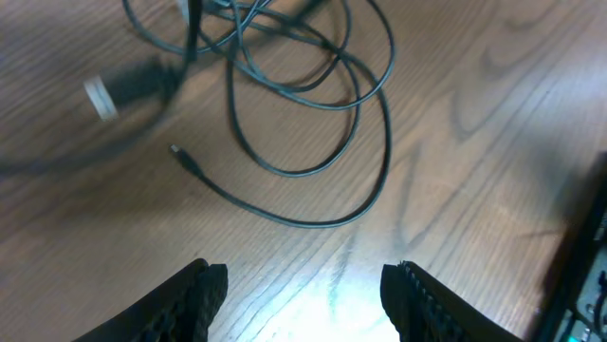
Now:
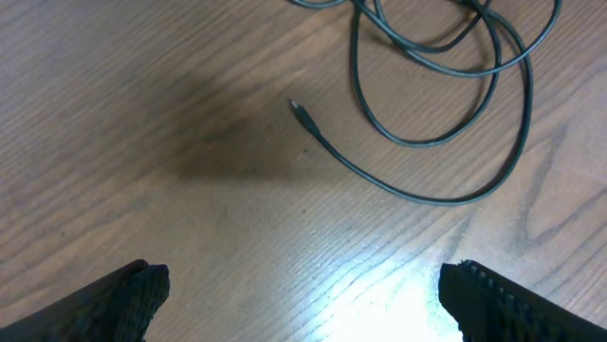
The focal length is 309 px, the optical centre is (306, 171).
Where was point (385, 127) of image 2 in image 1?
[268, 162]
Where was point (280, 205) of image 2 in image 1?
[169, 252]
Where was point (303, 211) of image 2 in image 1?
[195, 254]
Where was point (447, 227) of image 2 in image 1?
[335, 246]
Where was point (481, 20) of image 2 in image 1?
[340, 61]
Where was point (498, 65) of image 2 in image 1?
[359, 98]
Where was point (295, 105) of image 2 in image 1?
[175, 150]
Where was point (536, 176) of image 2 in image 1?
[403, 189]
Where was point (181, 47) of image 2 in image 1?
[40, 97]
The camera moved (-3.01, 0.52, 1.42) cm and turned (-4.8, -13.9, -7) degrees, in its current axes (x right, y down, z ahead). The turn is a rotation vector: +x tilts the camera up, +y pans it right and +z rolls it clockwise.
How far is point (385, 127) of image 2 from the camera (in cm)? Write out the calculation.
In image 1: (268, 162)
Lens distortion: small
Without the rotation = (268, 162) rotated by (4.8, 13.9, 7) degrees = (346, 136)
Parallax in x = 346 − 385 = -39 px
Pixels from centre = 346 − 306 = 40 px
Depth = (focal length × move right − pixels from centre × move ahead) / parallax = (309 × (-3.01) − 40 × 1.42) / (-39) = (-930.09 − 56.8) / (-39) = -986.89 / (-39) = 25.3 cm
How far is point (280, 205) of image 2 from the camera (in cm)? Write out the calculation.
In image 1: (169, 252)
Lens distortion: small
Without the rotation = (169, 252) rotated by (4.8, 13.9, 7) degrees = (246, 209)
Parallax in x = 246 − 280 = -34 px
Pixels from centre = 246 − 306 = -60 px
Depth = (focal length × move right − pixels from centre × move ahead) / parallax = (309 × (-3.01) − (-60) × 1.42) / (-34) = (-930.09 − (-85.2)) / (-34) = -844.89 / (-34) = 24.8 cm
